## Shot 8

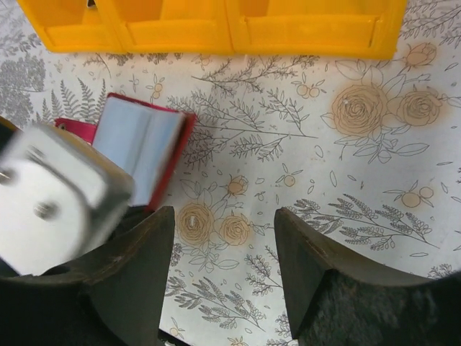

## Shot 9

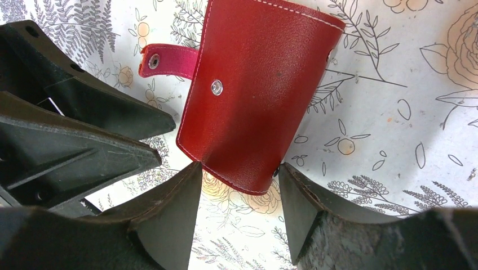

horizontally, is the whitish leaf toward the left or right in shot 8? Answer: right
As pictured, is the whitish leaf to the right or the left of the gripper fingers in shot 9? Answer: right
